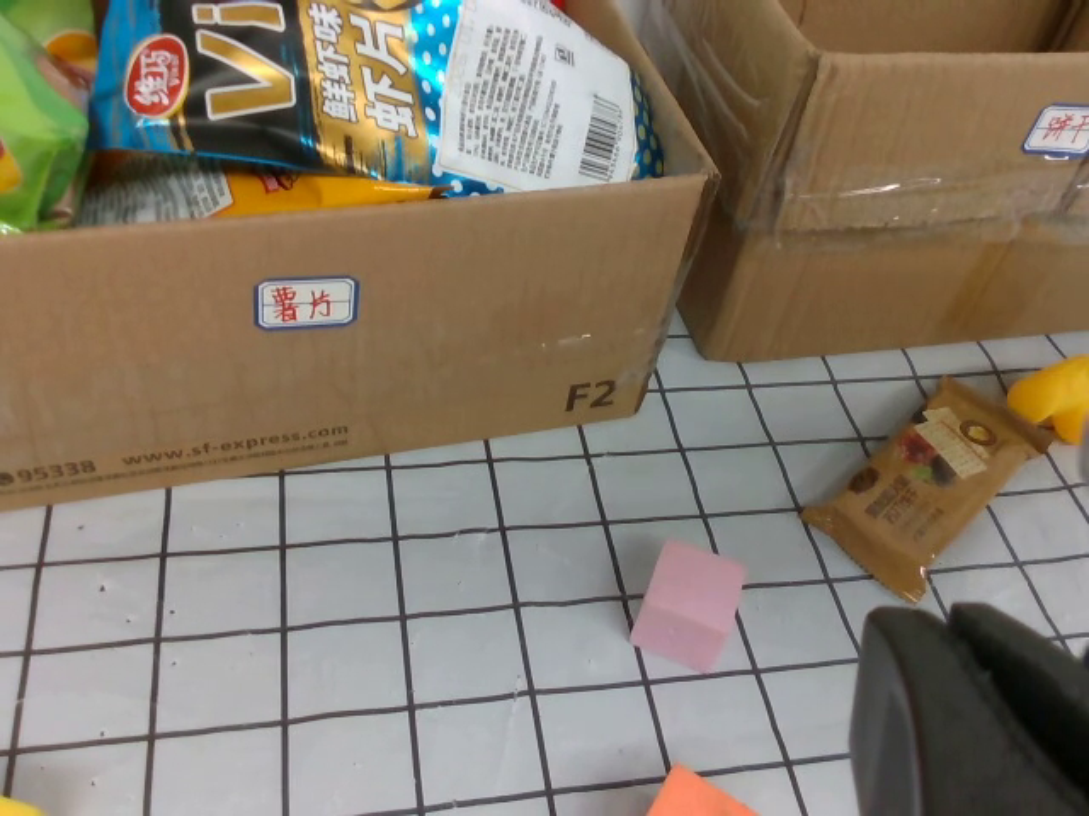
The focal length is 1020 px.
From the camera's view, does the pink block at 693,595 sit to the right or to the left of the green snack packet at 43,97?
Right.
Does the pink block at 693,595 have a width below 7 cm?
Yes.
The pink block at 693,595 won't move. To reach it, does the green snack packet go up or down in the image?
Down.
